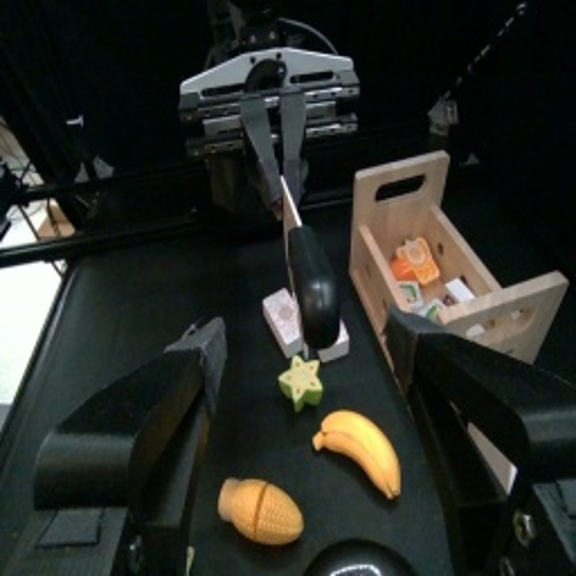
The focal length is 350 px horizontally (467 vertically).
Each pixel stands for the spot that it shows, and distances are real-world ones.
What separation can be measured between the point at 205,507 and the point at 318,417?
137 millimetres

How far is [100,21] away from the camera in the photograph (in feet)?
1.980

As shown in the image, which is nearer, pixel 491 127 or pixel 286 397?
pixel 286 397

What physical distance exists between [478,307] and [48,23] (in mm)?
722

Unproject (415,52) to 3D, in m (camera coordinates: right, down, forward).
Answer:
(0.247, -0.345, 0.691)

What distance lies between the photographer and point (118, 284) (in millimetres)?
558

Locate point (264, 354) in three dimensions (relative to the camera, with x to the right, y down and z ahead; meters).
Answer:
(-0.033, 0.066, 0.458)

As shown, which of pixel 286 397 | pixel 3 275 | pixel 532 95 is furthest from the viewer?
pixel 3 275

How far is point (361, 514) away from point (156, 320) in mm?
335

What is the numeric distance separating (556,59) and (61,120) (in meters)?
0.836

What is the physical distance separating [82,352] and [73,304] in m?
0.088

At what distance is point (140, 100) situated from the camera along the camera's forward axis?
0.676 metres

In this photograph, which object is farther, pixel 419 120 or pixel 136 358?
pixel 419 120

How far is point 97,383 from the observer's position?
1.465 feet

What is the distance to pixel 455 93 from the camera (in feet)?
2.388

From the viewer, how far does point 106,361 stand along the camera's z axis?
0.465 metres

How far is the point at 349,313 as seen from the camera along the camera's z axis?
490 millimetres

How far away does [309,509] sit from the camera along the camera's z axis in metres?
0.342

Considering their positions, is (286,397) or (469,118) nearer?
(286,397)

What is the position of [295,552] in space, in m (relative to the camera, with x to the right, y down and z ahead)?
(0.005, 0.182, 0.321)

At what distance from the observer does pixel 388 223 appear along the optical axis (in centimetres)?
48.9

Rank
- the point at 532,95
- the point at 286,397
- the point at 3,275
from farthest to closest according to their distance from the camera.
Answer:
the point at 3,275
the point at 532,95
the point at 286,397

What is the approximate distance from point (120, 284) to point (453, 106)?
2.271 ft
